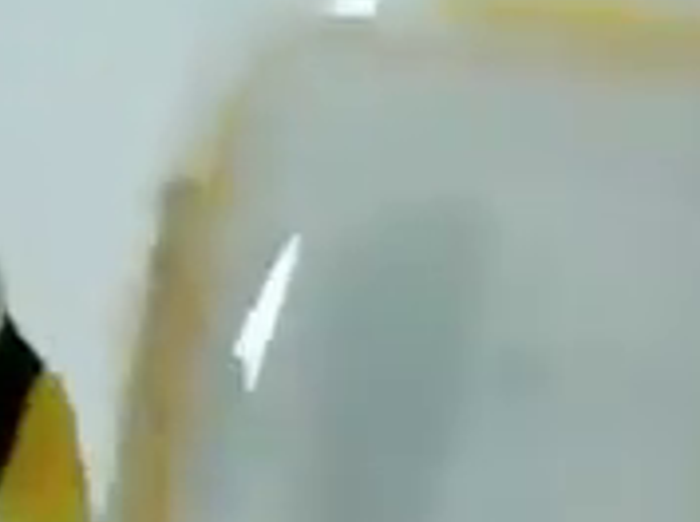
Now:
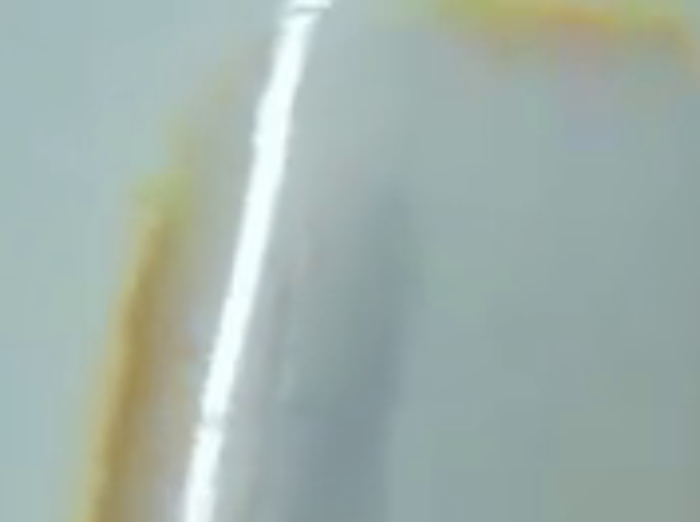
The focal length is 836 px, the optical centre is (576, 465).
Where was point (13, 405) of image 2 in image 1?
hidden
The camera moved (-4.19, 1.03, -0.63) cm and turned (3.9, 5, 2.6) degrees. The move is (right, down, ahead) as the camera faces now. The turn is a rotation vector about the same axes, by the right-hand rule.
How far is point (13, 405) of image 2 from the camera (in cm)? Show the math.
Same point in image 1: hidden, so can't triangulate
Depth ≈ 19.5 cm
